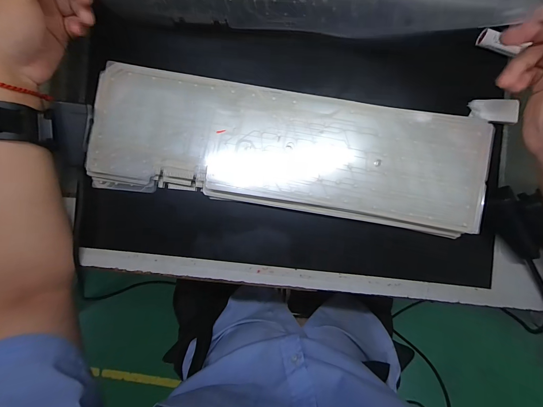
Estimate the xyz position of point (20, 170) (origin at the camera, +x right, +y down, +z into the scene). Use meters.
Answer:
(-0.248, -0.033, 0.274)

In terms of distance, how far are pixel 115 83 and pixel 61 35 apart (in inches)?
2.72

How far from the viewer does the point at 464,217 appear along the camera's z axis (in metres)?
0.279

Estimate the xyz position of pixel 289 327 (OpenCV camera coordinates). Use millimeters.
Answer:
(28, 187, 420)

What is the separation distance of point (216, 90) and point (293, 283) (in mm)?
231

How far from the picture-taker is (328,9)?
0.254 m

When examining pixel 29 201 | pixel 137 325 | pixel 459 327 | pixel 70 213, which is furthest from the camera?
pixel 459 327

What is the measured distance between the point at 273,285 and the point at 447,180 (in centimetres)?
21.6

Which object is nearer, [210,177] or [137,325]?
[210,177]

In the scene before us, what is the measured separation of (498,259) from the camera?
30.0 centimetres

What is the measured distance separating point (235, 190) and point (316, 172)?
87 mm

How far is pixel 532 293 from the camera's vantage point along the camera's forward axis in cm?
29.4

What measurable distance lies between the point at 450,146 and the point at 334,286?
0.192m

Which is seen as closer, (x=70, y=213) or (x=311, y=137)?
(x=311, y=137)

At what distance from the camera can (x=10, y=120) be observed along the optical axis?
0.261 m

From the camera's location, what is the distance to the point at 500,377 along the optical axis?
3.432 ft

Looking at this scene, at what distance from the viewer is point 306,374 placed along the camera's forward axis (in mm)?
325

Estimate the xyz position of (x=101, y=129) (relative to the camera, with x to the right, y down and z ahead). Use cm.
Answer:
(-19.2, -8.4, 31.3)

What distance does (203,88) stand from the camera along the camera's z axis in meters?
0.305

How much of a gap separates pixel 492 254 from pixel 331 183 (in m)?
0.195

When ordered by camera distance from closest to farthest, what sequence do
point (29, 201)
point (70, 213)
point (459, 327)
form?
point (29, 201) → point (70, 213) → point (459, 327)

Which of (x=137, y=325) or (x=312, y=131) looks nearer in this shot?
(x=312, y=131)

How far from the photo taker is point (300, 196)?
0.289 m
